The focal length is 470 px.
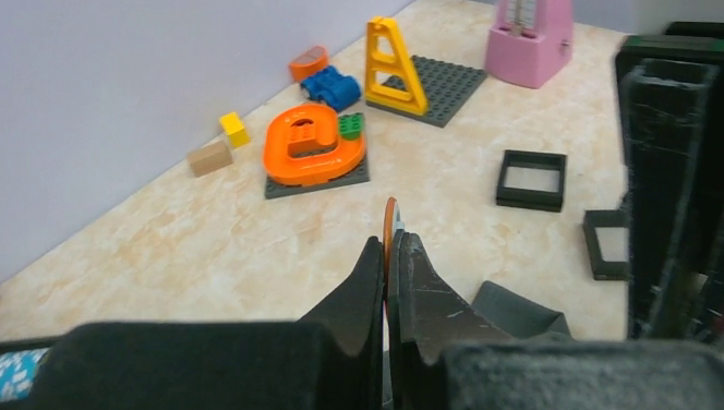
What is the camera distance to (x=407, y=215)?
0.519m

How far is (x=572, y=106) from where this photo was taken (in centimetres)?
58.6

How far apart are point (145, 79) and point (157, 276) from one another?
24.6cm

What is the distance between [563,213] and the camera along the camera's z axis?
47.7cm

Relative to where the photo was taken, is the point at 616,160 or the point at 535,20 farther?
the point at 535,20

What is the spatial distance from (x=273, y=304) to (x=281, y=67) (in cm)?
40.6

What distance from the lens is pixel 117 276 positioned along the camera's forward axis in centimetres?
54.7

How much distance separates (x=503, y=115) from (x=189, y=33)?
16.47 inches

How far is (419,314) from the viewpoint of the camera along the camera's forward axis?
8.7cm

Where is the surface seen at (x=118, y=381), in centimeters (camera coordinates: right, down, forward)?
(-1.7, 1.2, 3.4)

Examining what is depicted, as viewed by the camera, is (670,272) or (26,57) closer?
(670,272)

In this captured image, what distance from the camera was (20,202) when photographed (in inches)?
21.81

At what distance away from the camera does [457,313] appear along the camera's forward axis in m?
0.086

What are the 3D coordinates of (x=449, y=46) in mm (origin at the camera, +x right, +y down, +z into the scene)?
(143, -257, 743)

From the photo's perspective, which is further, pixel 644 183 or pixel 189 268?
pixel 189 268

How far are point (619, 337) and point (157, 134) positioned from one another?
58.3 cm

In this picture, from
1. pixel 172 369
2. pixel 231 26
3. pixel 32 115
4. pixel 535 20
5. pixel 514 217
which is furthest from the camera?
pixel 231 26

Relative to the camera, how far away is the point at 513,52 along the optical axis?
2.020ft

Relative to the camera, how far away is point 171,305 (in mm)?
502

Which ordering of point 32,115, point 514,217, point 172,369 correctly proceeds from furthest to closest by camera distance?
point 32,115, point 514,217, point 172,369

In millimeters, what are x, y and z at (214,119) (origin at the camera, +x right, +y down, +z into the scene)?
(-211, -123, 687)

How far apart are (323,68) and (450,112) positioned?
9.39 inches

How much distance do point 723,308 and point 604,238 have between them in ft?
1.138
